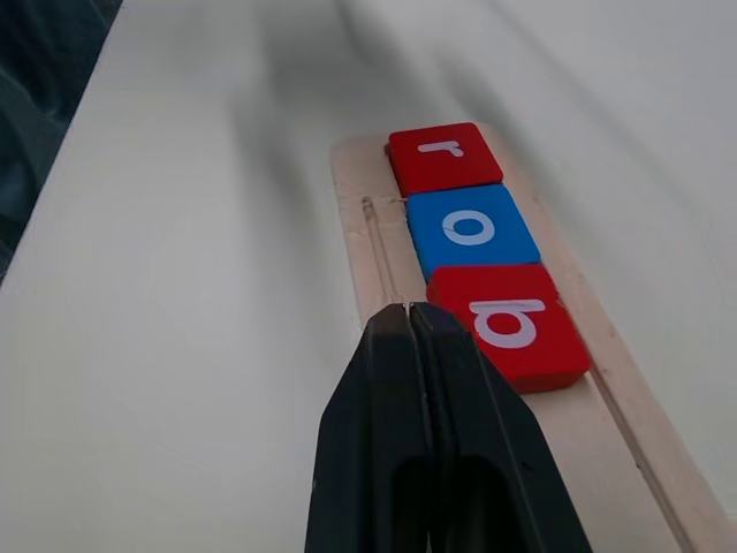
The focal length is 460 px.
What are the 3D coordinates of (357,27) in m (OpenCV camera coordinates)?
(-0.004, -0.127, 0.229)

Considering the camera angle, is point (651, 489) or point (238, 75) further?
point (238, 75)

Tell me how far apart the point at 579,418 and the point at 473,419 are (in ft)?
0.19

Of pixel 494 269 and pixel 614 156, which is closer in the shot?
pixel 494 269

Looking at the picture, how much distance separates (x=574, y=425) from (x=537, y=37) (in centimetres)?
19.3

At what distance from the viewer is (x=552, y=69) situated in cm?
20.3

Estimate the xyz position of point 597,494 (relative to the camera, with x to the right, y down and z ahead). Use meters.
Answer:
(0.050, 0.047, 0.096)

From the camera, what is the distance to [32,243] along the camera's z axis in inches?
5.93

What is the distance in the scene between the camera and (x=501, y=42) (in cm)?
21.8

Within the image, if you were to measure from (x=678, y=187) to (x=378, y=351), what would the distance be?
14.4 cm

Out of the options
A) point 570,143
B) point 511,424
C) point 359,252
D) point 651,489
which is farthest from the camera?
point 570,143

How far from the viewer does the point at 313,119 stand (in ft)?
0.60

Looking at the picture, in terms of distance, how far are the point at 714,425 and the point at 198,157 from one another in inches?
7.09

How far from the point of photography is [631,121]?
0.592 ft

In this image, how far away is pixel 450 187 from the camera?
0.14m

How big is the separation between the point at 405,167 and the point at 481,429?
0.333ft

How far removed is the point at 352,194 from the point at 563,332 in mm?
77

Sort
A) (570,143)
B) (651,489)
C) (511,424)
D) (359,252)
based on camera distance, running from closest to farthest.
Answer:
(511,424) < (651,489) < (359,252) < (570,143)

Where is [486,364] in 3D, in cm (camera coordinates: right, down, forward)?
(1.9, 1.4, 7.2)

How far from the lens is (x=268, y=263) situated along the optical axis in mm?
140

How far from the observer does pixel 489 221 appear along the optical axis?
0.13 m

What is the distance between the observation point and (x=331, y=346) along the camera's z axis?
0.12 meters
